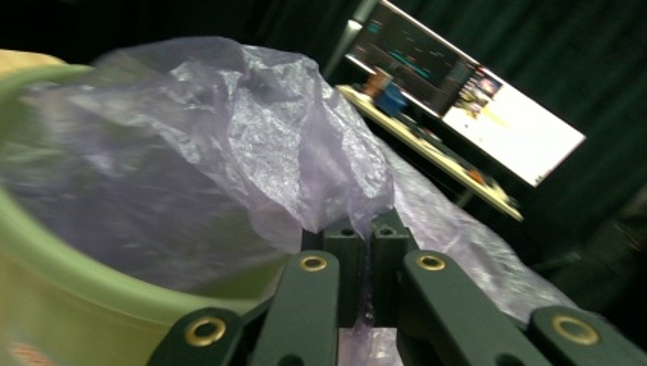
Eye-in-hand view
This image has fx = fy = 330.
The estimated depth of the surface at (482,95) from the camera is 1.7 m.
The actual distance between the surface at (493,173) and the surface at (482,95) is close to 0.5 m.
The distance between the camera and the surface at (560,145) comes out to 1.7 m.
The surface at (493,173) is at a depth of 1.9 m.
